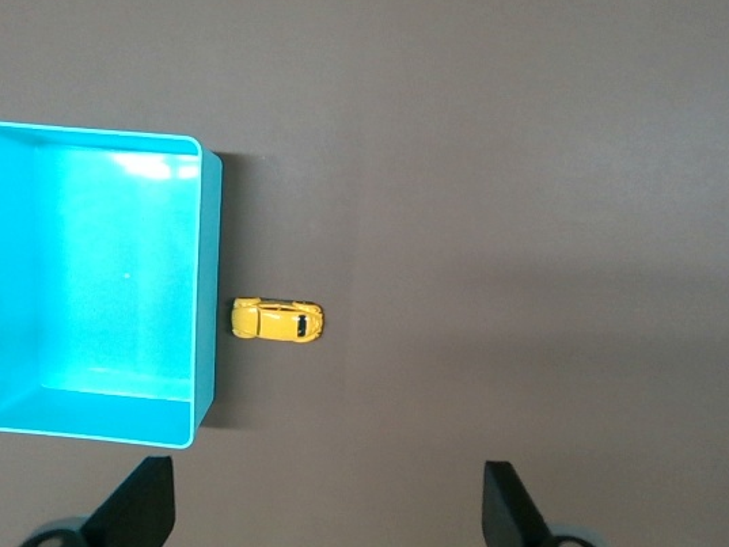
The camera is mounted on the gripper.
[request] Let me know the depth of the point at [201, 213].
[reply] Around 52.7 cm
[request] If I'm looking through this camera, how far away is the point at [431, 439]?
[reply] Around 64.5 cm
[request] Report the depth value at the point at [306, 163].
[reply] Around 60.3 cm
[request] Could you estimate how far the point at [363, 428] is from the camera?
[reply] Around 64.6 cm
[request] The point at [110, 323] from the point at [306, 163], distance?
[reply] Around 30.8 cm
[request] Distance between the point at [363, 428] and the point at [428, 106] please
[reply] Around 38.8 cm
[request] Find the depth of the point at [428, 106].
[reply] Around 59.1 cm
